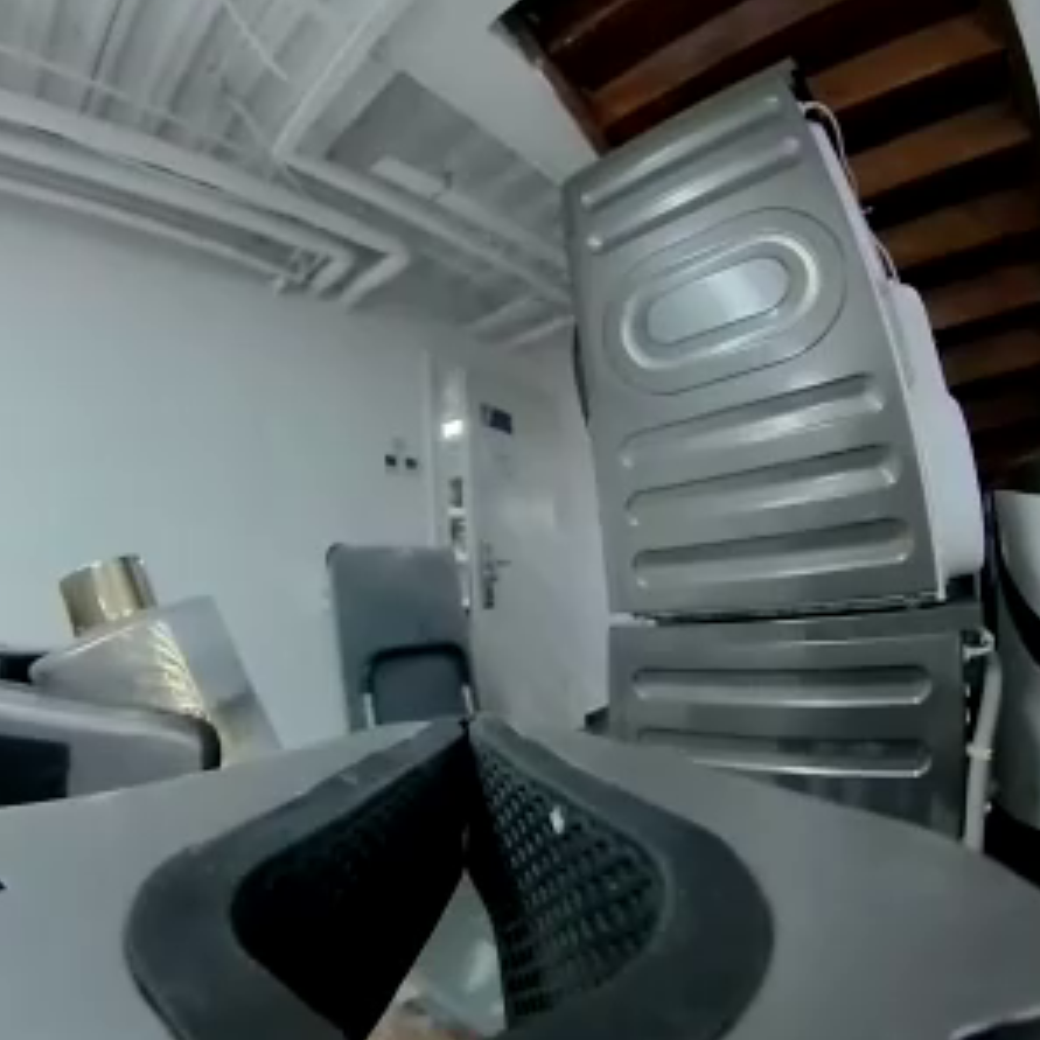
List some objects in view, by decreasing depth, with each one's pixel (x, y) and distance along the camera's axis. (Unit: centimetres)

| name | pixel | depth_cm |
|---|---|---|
| gray chair | [400, 611] | 198.2 |
| stacked metal appliance | [789, 495] | 62.8 |
| gold metallic cylinder | [110, 590] | 14.7 |

